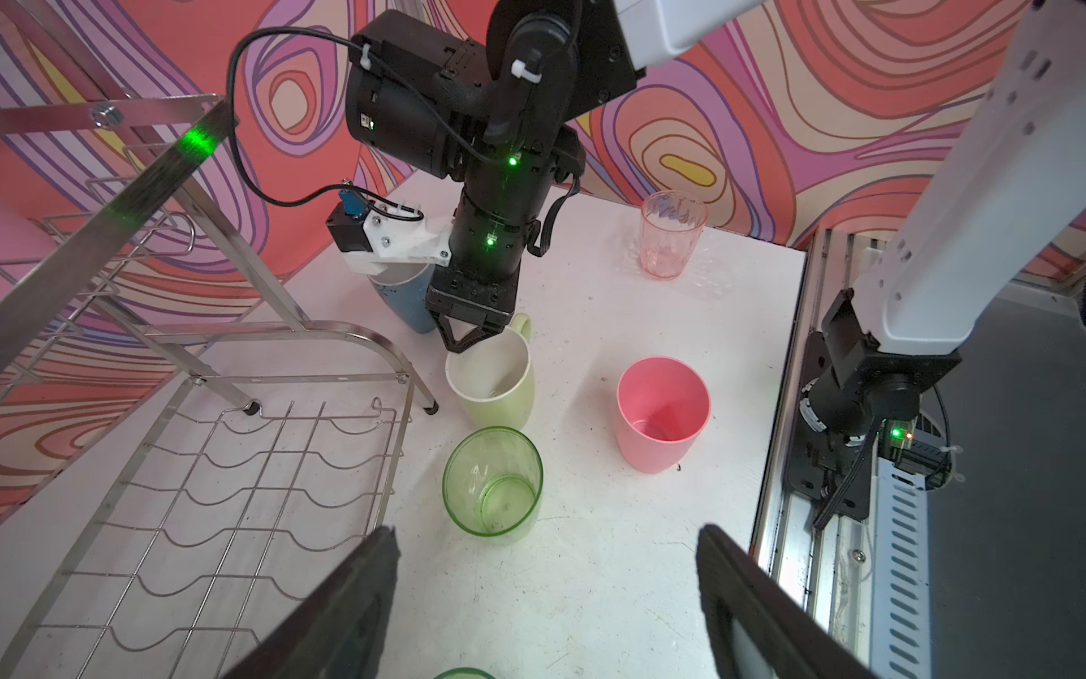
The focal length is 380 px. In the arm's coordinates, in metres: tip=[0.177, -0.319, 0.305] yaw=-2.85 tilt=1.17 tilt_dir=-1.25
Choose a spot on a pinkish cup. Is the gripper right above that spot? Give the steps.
Pinkish cup: at (662, 418)
Where the gripper would land: (566, 641)
Offset right in the image ≈ 0.109 m
Offset up in the image ≈ 0.173 m
Image right, in the arm's axes = (cos(yaw), sin(yaw)) = (cos(-2.85), sin(-2.85)) = (-0.958, -0.287)
Image up, in the arm's axes = (-sin(yaw), cos(yaw)) = (0.287, -0.958)
Move = offset right × image right + offset up × image up = 0.109 × (-0.958, -0.287) + 0.173 × (0.287, -0.958) = (-0.055, -0.197) m
Target = tip + move = (0.177, -0.319) + (-0.055, -0.197) = (0.122, -0.516) m
Distance to move = √((-0.055)² + (-0.197)²) = 0.205 m
Lined up (within 0.02 m)? 0.205 ≥ 0.02, so no
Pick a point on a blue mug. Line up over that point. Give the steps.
Blue mug: at (401, 284)
Where the gripper would land: (566, 641)
Offset right in the image ≈ -0.171 m
Offset up in the image ≈ 0.300 m
Image right, in the arm's axes = (cos(yaw), sin(yaw)) = (cos(-2.85), sin(-2.85)) = (-0.958, -0.287)
Image up, in the arm's axes = (-sin(yaw), cos(yaw)) = (0.287, -0.958)
Move = offset right × image right + offset up × image up = -0.171 × (-0.958, -0.287) + 0.300 × (0.287, -0.958) = (0.250, -0.238) m
Target = tip + move = (0.177, -0.319) + (0.250, -0.238) = (0.427, -0.557) m
Distance to move = √(0.250² + (-0.238)²) = 0.345 m
Already lined up (within 0.02 m)? 0.345 ≥ 0.02, so no
